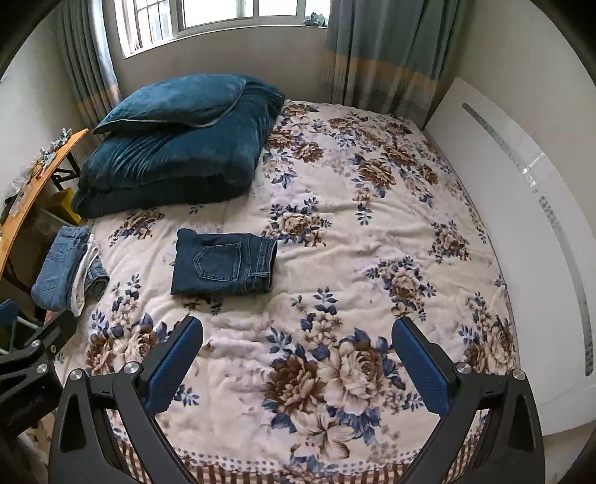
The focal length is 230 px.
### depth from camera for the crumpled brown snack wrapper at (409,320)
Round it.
I can't spot any crumpled brown snack wrapper.

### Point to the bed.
(373,231)

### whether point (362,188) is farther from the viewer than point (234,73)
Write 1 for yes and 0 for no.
0

